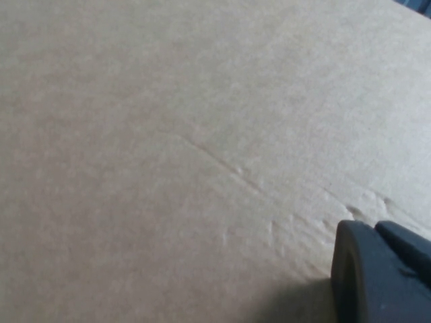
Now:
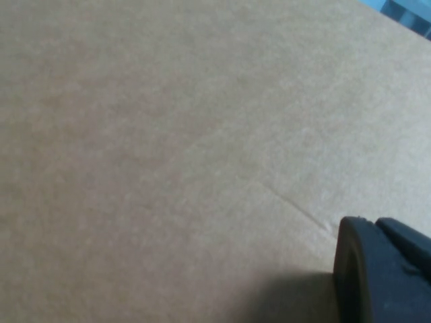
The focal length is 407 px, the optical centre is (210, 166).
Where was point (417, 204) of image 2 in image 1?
[331, 142]
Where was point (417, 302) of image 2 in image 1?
on the gripper
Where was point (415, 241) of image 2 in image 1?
on the gripper
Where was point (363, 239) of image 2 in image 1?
on the gripper
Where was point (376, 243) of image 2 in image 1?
on the gripper
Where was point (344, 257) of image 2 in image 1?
on the gripper
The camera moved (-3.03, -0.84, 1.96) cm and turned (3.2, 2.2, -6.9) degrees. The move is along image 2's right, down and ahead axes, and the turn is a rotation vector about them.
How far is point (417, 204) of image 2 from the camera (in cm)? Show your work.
Same point in image 1: (331, 142)
Lens distortion: small
With the camera's turn undone = (331, 142) rotated by (-3.2, -2.2, 6.9) degrees = (315, 178)
Shift in x = 315 - 417 = -102 px
Pixels from centre = 315 - 210 = 105 px
Depth = (focal length * move right - pixels from centre * move ahead) / shift = (407 * (-3.03) - 105 * 1.96) / (-102) = (-1233.21 - 205.8) / (-102) = -1439.01 / (-102) = 14.1 cm
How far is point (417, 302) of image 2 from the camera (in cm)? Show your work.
Same point in image 1: it moves with the camera, so can't triangulate
Estimated depth ~ 7.5 cm
